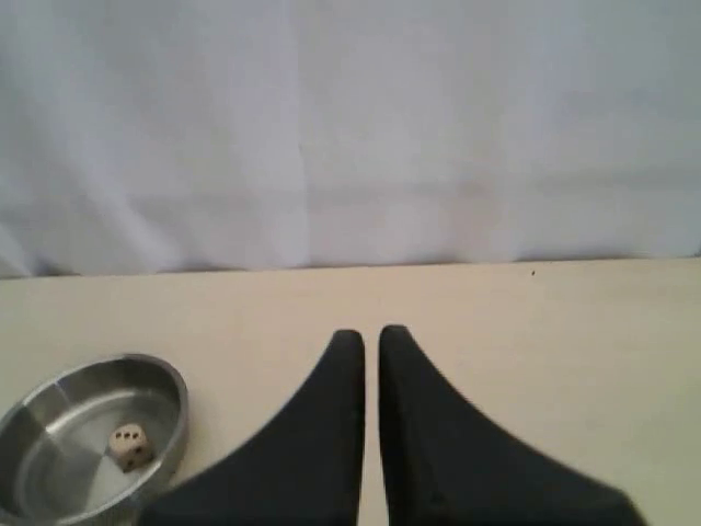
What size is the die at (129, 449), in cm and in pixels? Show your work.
True span ≈ 3.9 cm
Edges: (116, 431), (141, 465)
Span in pixels = √((141 − 116)² + (465 − 431)²) = 42 px
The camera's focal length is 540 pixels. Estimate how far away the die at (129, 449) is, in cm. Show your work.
Depth = focal length × true span / span in pixels = 540 × 3.9 / 42 = 50.1 cm
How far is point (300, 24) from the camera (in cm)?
51.9
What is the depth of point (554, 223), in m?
0.644
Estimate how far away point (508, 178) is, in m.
0.608
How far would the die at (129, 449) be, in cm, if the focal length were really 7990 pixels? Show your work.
Depth = focal length × true span / span in pixels = 7990 × 3.9 / 42 = 741.9 cm
